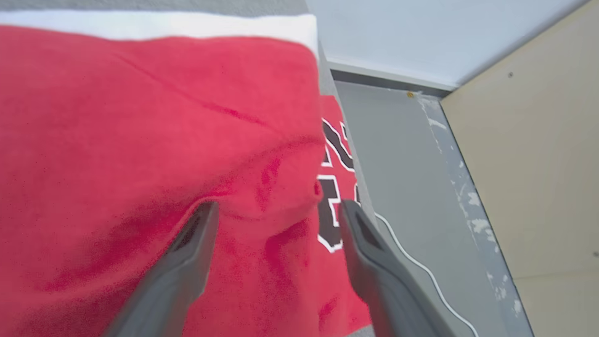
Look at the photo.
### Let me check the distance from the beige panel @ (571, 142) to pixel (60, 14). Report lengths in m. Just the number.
0.924

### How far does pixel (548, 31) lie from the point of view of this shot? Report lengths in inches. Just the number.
29.6

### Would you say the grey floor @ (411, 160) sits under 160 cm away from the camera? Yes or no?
yes

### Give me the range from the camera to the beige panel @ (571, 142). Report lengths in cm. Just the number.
69.7

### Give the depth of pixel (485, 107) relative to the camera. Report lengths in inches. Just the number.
34.5

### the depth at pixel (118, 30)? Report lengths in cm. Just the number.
18.4

